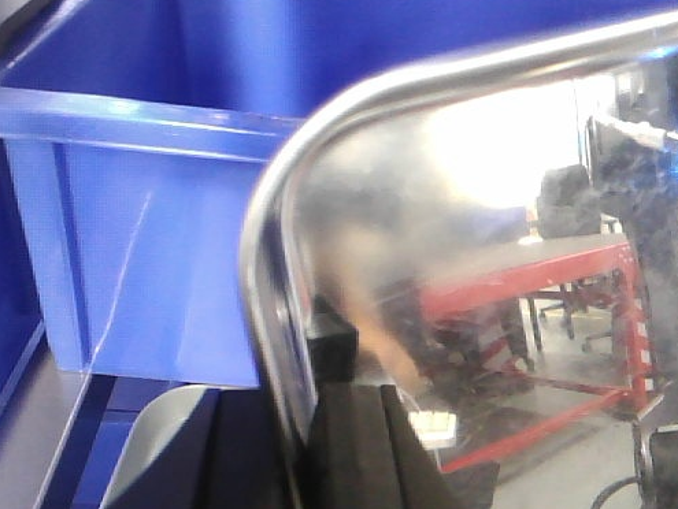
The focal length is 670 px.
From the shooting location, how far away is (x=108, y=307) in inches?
13.95

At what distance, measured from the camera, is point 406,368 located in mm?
129

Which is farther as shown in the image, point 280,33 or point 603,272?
point 280,33

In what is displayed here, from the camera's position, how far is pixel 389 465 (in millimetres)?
92

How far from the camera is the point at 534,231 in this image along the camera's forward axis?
13.5 centimetres

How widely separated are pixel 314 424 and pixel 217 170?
20.8cm

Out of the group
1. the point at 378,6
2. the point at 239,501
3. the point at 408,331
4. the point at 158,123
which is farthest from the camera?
the point at 378,6

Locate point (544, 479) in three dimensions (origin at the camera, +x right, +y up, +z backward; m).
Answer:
(0.045, -0.050, -0.156)

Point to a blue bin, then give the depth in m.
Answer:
(141,210), 0.316 m

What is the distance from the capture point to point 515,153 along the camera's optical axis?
0.13 meters

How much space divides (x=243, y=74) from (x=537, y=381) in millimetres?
520

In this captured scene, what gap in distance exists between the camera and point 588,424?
15.1cm

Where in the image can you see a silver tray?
(156, 445)

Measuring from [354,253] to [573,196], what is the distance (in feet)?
0.15

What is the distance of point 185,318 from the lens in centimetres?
35.7

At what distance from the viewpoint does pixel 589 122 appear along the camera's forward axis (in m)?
0.13

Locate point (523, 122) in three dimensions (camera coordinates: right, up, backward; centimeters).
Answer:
(3.3, 2.4, -12.4)

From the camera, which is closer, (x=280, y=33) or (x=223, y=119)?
(x=223, y=119)

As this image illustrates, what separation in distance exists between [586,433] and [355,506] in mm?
90
